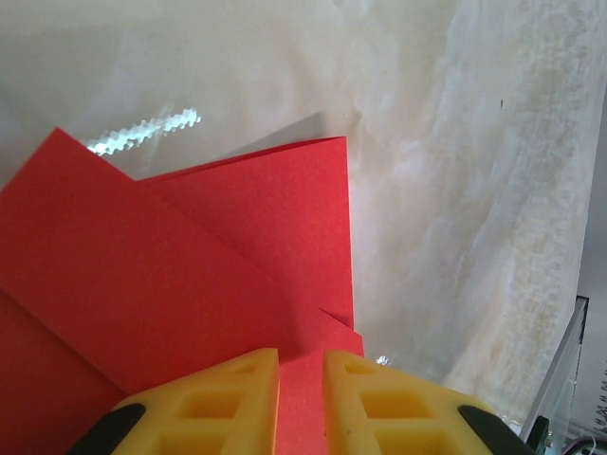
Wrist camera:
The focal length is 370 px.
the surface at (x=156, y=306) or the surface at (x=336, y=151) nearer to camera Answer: I'd say the surface at (x=156, y=306).
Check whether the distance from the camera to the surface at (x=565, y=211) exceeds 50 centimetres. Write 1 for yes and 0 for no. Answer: 0
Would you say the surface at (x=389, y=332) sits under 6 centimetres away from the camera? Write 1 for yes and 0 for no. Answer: 0
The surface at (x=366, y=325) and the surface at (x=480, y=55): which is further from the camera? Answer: The surface at (x=480, y=55) is deeper.
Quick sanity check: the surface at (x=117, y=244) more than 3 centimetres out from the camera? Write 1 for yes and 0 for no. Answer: 1
